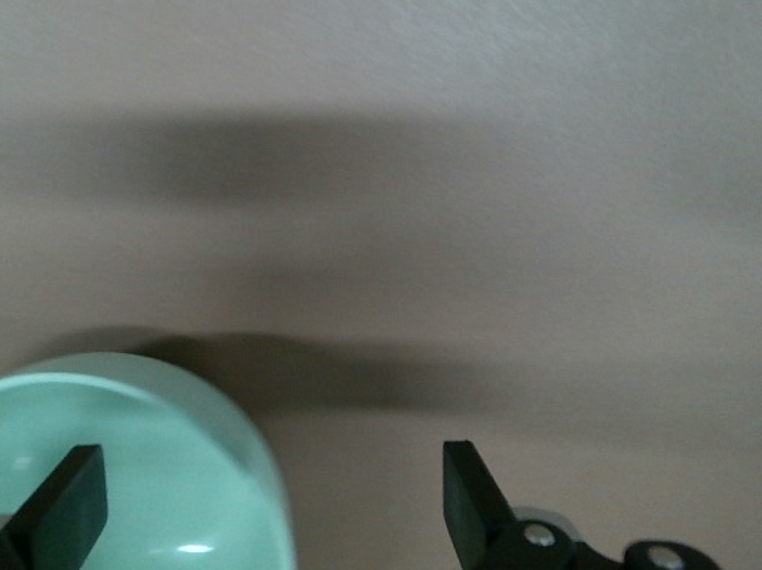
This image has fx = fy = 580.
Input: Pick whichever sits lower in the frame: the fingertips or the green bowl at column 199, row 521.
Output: the green bowl at column 199, row 521
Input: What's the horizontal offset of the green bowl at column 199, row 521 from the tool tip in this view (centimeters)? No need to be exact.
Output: left 4 centimeters
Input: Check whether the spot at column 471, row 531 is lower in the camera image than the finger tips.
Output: yes
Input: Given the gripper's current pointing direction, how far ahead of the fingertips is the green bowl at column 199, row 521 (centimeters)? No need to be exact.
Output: approximately 6 centimeters
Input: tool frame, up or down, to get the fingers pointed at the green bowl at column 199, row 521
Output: down
